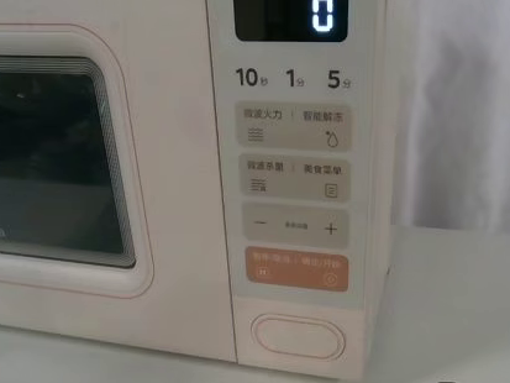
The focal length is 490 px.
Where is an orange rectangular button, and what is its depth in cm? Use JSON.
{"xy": [269, 266], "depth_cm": 27.3}
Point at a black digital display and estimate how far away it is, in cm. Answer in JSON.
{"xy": [272, 11], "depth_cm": 21.6}
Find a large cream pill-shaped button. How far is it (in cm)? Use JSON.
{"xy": [283, 334], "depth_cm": 29.2}
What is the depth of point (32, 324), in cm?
34.0
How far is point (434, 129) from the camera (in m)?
0.569
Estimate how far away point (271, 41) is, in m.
0.222
